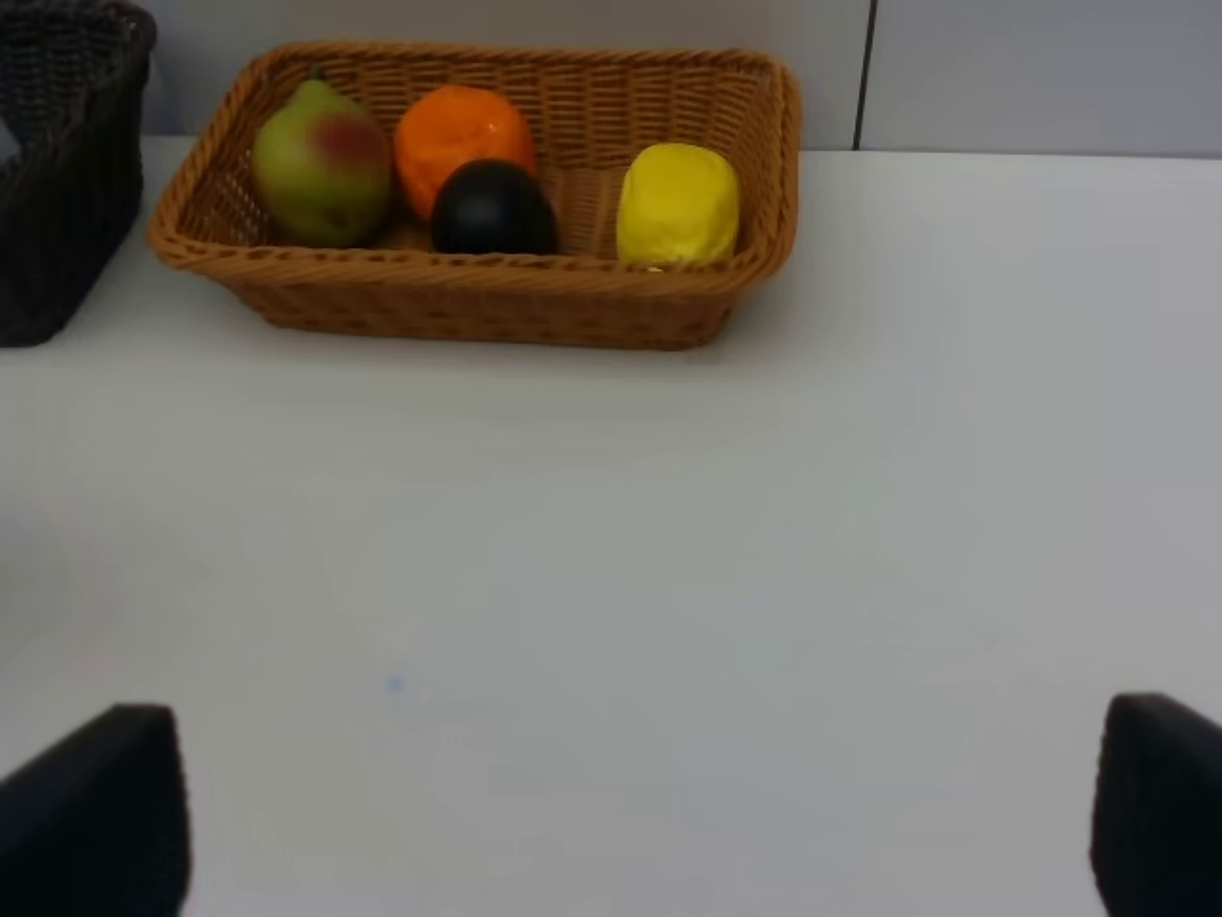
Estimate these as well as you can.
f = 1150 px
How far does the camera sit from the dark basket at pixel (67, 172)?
approx. 54.0 cm
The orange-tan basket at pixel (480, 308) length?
approx. 29.1 cm
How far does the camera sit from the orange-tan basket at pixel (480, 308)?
approx. 52.4 cm
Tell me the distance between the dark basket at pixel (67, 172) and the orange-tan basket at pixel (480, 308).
approx. 20.4 cm
